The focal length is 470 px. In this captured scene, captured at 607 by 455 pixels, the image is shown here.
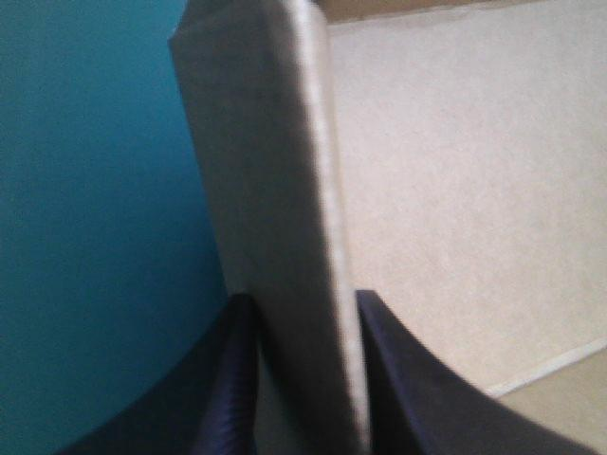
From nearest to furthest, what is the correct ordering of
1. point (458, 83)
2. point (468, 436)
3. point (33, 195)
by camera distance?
point (468, 436) → point (458, 83) → point (33, 195)

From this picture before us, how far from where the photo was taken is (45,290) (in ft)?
0.851

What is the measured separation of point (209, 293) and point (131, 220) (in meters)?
0.059

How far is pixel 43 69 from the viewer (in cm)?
25.8

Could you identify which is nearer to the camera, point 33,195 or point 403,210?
point 403,210

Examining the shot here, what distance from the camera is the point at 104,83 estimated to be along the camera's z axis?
0.853 ft

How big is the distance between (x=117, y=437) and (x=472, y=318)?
150mm

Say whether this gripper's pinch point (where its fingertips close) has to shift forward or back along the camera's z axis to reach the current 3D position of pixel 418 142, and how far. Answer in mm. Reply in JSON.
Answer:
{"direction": "forward", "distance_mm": 50}

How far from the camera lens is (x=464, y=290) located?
17.9cm

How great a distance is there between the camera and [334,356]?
3.20 inches

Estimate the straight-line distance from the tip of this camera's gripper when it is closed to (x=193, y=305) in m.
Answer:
0.158

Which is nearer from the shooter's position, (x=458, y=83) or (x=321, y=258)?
(x=321, y=258)

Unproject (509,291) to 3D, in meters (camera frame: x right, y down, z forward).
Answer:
(0.081, 0.034, 0.183)

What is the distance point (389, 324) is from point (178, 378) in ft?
0.139

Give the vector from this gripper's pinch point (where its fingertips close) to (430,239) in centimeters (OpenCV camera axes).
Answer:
(4.7, -1.8, 5.4)

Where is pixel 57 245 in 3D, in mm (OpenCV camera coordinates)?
(-133, 22, 259)

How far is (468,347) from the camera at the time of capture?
0.184 metres

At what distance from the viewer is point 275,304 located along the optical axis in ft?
0.326

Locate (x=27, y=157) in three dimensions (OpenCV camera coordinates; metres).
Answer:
(-0.149, -0.025, 0.258)

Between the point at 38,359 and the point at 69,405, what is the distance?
30mm

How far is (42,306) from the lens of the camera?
0.260 metres

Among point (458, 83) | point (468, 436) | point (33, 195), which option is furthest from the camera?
point (33, 195)

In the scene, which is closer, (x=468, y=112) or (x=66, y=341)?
(x=468, y=112)

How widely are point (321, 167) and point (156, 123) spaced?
0.211 metres

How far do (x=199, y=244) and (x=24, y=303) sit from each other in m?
0.100

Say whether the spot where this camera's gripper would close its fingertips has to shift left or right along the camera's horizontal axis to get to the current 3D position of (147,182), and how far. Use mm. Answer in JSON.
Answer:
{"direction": "left", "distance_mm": 86}

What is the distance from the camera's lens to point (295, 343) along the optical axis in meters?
0.094
